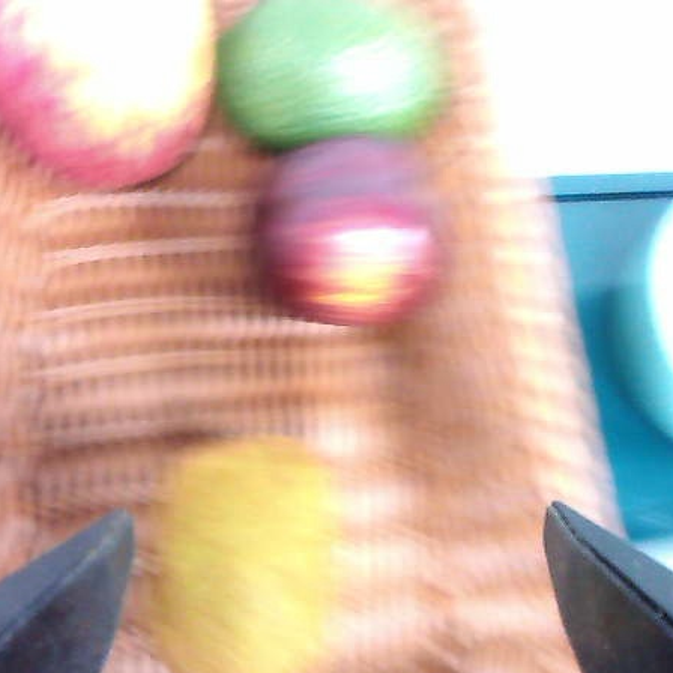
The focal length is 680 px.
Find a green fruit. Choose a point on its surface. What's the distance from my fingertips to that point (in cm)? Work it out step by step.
Where the fingertips would meet: at (347, 525), depth ≈ 12.3 cm
Green fruit: at (311, 71), depth ≈ 21.6 cm
Forward = object depth − fingertip depth = 21.6 − 12.3 = 9.3 cm
Right of the fingertips ≈ -1.1 cm
Down from the fingertips ≈ -12.1 cm
Total distance = √(forward² + right² + down²) = √(9.3² + (-1.1)² + (-12.1)²) = 15.3 cm
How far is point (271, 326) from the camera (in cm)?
24.5
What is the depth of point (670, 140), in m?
0.319
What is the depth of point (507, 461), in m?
0.211
